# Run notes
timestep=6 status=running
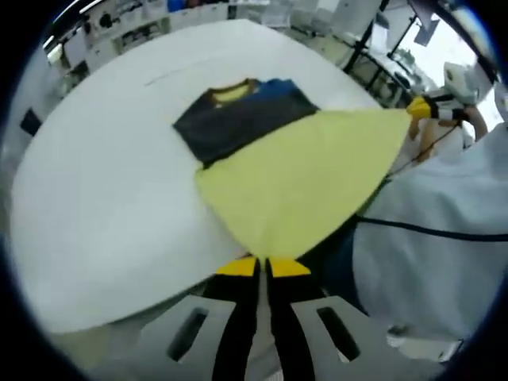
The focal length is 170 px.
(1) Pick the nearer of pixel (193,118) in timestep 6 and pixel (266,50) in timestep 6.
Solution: pixel (193,118) in timestep 6
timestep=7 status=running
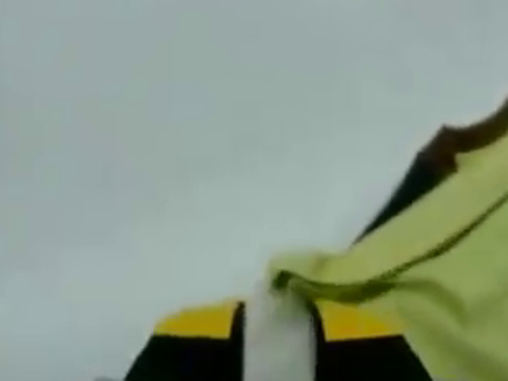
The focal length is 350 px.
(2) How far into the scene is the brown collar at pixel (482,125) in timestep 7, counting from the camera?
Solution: 20.8 centimetres
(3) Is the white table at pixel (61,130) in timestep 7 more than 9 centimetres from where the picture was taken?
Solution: yep
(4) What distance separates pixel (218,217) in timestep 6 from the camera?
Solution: 27.7 centimetres
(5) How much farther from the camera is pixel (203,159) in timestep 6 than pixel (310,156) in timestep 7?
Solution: 10.2 centimetres
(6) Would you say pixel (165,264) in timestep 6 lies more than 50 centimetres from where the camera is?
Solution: nope
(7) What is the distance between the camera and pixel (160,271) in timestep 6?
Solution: 22.6 centimetres
